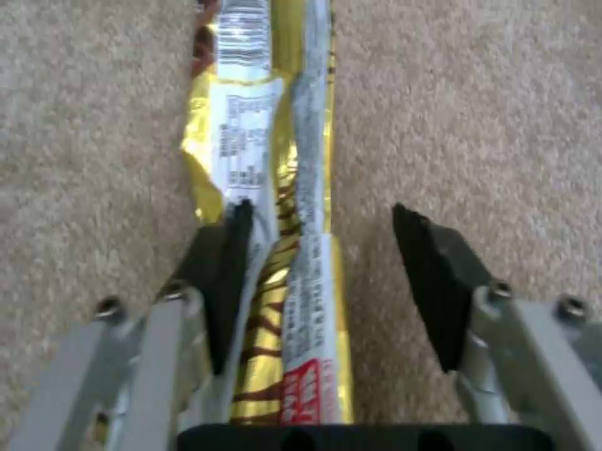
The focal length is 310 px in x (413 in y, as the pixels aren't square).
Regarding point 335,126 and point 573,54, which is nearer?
point 335,126

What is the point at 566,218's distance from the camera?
14.7 cm

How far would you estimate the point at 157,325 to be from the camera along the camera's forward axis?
0.067 meters

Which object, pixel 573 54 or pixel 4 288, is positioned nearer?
pixel 4 288

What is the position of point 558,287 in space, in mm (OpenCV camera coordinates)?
(111, 19, 131)

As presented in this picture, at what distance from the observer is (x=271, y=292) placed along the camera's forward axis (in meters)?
0.101

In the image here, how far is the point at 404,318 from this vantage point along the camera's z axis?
0.382 ft

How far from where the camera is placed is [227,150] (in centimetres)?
12.3

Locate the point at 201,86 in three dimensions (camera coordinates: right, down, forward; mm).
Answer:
(-44, -46, 132)

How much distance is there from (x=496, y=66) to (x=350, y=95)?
10.0 centimetres

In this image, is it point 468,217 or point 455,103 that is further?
point 455,103

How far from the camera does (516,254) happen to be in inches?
5.25

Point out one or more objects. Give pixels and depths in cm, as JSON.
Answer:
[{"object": "gold snack wrapper", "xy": [275, 144], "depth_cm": 12.3}]

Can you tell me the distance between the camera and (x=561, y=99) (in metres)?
0.181

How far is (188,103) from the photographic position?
0.455 ft

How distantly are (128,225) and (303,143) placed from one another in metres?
0.070

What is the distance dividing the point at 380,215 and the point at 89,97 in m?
0.131

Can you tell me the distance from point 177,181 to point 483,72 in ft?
0.574
